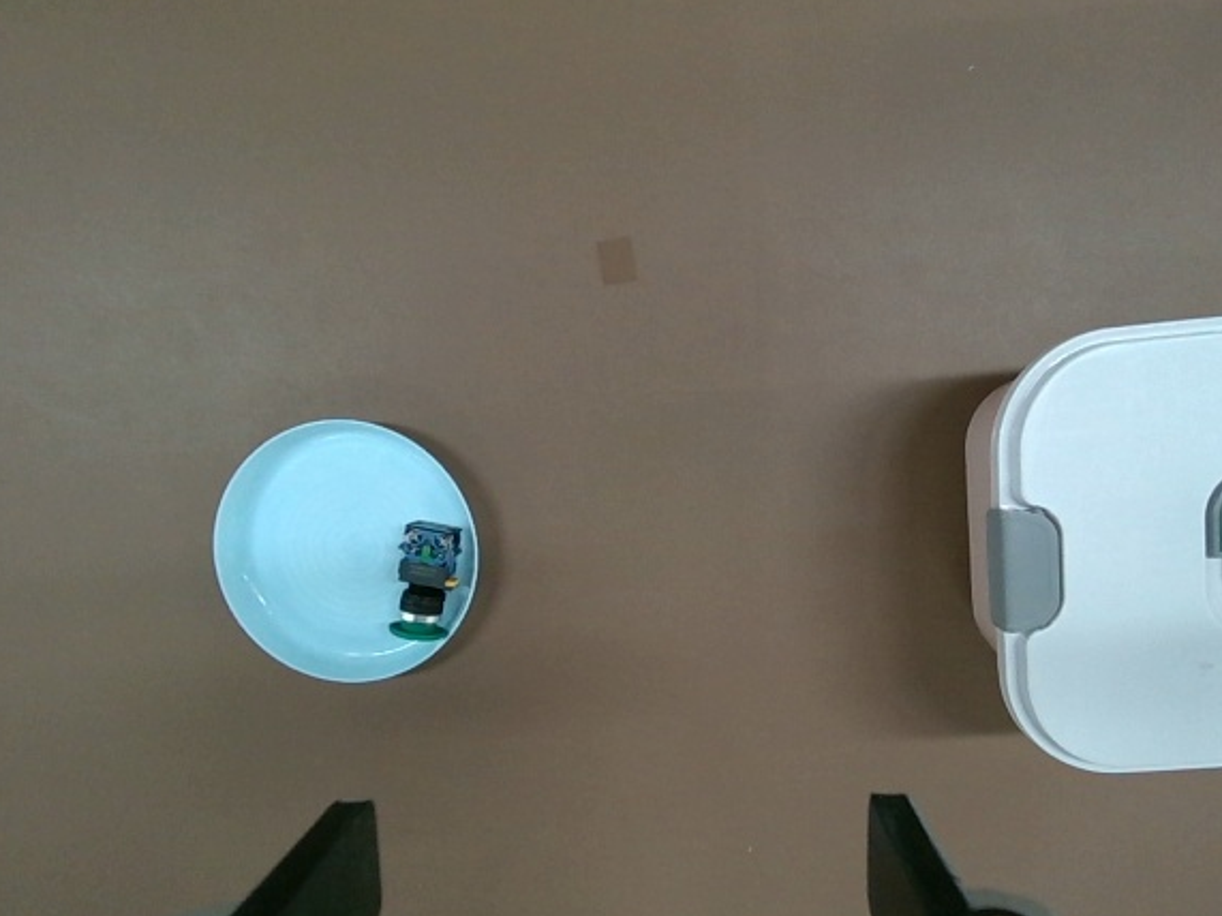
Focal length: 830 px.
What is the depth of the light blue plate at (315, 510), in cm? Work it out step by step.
Real span ≈ 18.5 cm
Opposite edges: (345, 420), (345, 681)
Apparent span = 681 - 420 = 261 px
Depth = focal length * real span / apparent span = 830 * 18.5 / 261 = 58.8 cm
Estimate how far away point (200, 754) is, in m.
0.614
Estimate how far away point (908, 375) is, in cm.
56.8
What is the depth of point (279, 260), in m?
0.569
